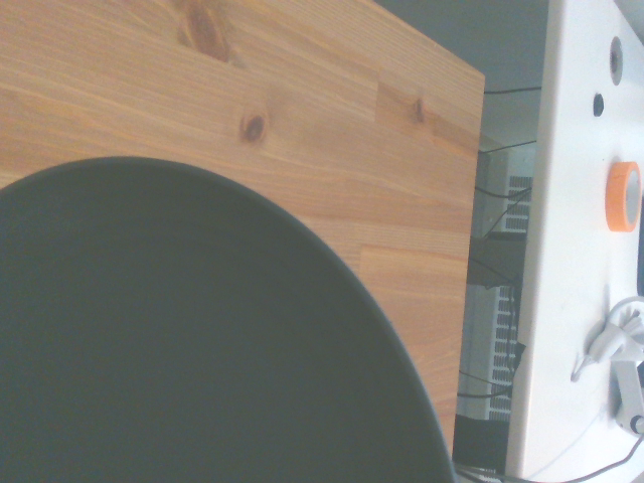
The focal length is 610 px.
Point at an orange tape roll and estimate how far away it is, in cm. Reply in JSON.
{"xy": [624, 196], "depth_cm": 87.8}
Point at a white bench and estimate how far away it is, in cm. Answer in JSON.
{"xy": [574, 253], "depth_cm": 79.0}
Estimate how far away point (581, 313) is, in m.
0.826
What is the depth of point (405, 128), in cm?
50.2
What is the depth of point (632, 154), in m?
0.982
